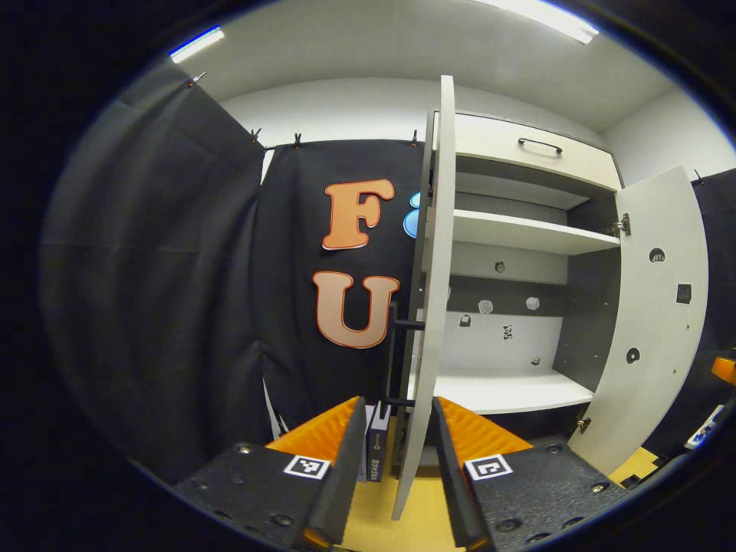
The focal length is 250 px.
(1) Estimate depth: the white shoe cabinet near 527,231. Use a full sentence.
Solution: The z-distance from the camera to the white shoe cabinet near 527,231 is 440 millimetres.
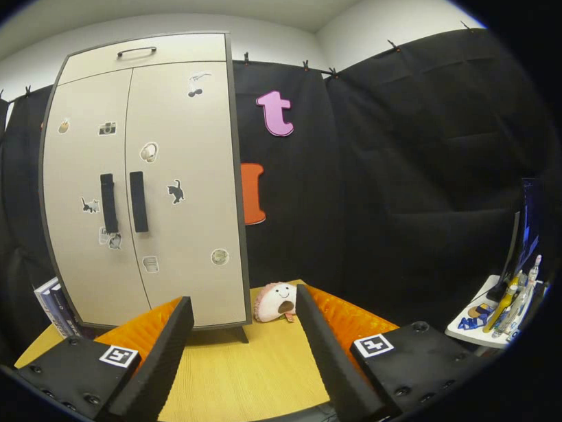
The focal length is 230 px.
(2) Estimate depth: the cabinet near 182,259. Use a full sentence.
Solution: The z-distance from the camera to the cabinet near 182,259 is 495 millimetres.
